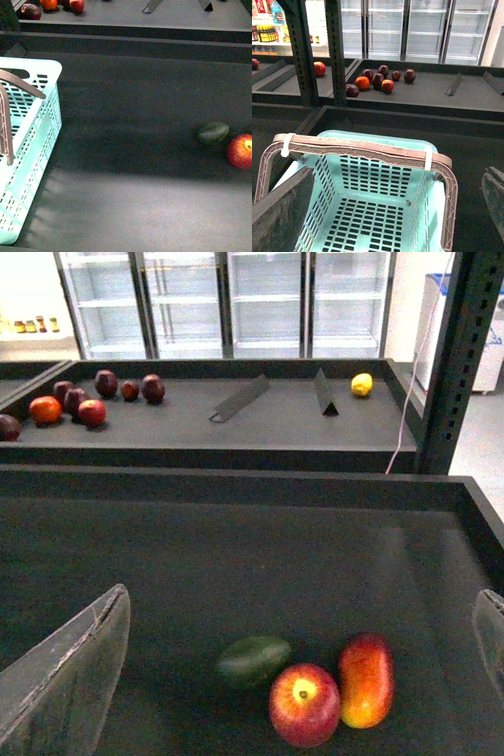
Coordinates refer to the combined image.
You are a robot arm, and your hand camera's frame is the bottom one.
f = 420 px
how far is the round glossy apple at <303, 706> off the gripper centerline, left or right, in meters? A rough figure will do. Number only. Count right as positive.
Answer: +0.03
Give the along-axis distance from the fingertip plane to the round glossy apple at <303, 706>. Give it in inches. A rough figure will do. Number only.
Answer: 8
